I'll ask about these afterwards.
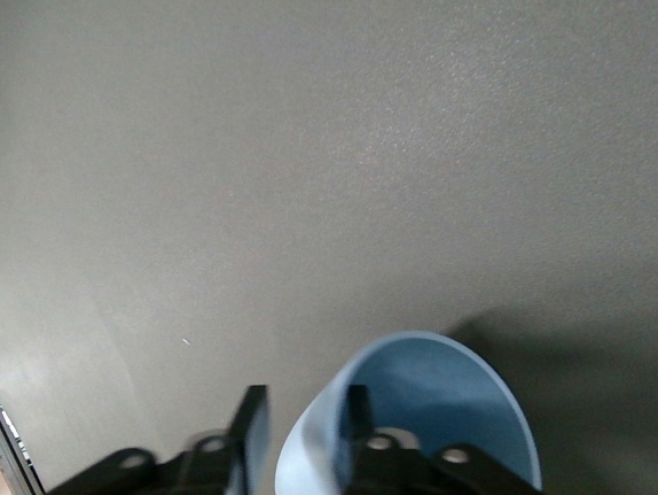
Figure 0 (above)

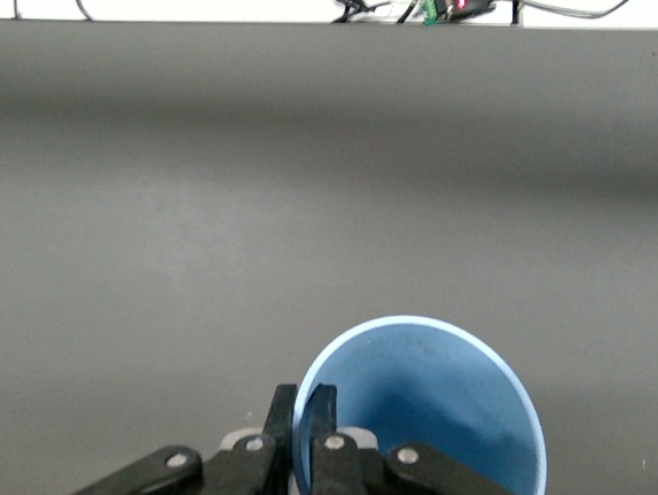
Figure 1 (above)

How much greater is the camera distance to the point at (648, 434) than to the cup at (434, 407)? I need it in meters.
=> About 0.298 m further away.
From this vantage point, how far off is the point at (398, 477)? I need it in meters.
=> Roughly 0.104 m.
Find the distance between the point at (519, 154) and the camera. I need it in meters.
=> Maybe 0.522 m.
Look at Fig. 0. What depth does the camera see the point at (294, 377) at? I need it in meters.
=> I'd estimate 0.258 m.
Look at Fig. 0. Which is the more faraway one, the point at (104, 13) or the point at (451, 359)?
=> That's the point at (104, 13).
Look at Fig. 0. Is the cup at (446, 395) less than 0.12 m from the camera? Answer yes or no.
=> no
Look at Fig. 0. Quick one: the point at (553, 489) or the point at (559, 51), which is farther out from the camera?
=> My answer is the point at (553, 489).
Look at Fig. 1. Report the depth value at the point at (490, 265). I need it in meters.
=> I'd say 0.511 m.
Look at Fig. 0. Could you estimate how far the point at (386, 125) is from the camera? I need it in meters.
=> 0.176 m, roughly.
